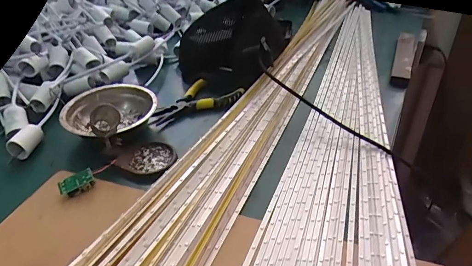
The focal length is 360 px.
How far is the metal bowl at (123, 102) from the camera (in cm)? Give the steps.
Endpoints: (59, 115), (157, 104)
Physical span: about 14.0 cm
Span in pixels = sqrt((157 - 59)^2 + (115 - 104)^2) = 99 px
Depth = focal length * physical span / span in pixels = 360 * 14.0 / 99 = 50.9 cm
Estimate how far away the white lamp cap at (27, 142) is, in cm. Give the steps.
Endpoints: (11, 155), (40, 127)
Physical span: about 5.5 cm
Span in pixels = sqrt((40 - 11)^2 + (155 - 127)^2) = 40 px
Depth = focal length * physical span / span in pixels = 360 * 5.5 / 40 = 49.5 cm
